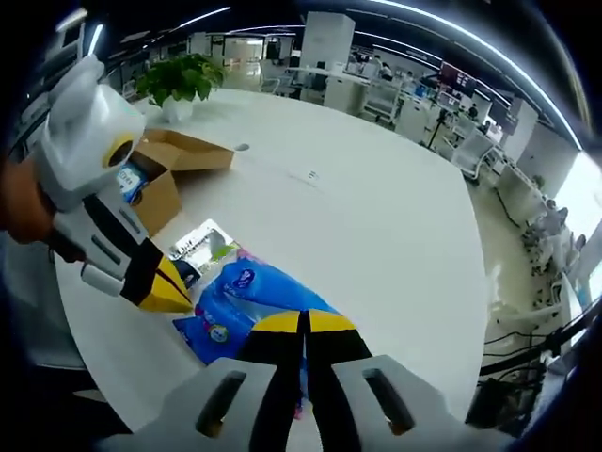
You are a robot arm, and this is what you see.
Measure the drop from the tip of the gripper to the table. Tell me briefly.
I'd estimate 12.4 cm.
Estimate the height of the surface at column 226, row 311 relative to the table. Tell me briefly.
Its height is 11.0 cm.
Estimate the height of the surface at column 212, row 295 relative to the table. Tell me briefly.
It's 10.7 cm up.
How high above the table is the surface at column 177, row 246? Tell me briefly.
It's 0.0 cm up.
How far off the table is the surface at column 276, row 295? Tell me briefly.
It's 12.7 cm up.
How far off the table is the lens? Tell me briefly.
The camera is at 25.4 cm.
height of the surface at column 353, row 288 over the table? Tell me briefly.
Its height is 0.0 cm.
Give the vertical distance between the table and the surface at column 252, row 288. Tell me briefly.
It's 12.2 cm up.
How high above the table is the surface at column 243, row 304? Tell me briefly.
It's 11.6 cm up.
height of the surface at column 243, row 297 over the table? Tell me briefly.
Its height is 11.8 cm.
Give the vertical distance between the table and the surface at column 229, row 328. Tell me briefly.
Its height is 10.8 cm.
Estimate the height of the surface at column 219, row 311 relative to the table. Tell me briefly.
Its height is 10.7 cm.
